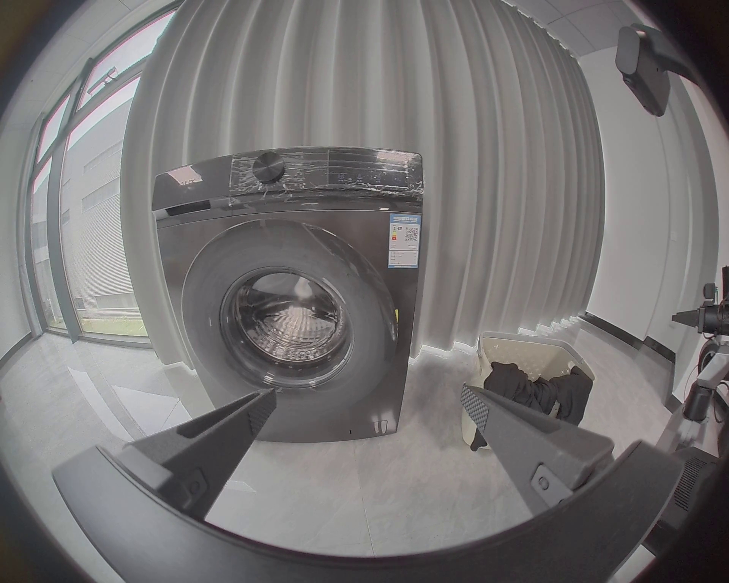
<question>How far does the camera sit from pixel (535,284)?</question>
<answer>~111.0 cm</answer>
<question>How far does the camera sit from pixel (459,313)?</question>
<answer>~98.2 cm</answer>
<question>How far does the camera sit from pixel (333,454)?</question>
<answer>~53.6 cm</answer>
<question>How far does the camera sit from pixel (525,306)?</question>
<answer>~108.9 cm</answer>
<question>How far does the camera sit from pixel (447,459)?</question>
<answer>~50.0 cm</answer>
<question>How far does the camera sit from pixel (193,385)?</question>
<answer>~73.9 cm</answer>
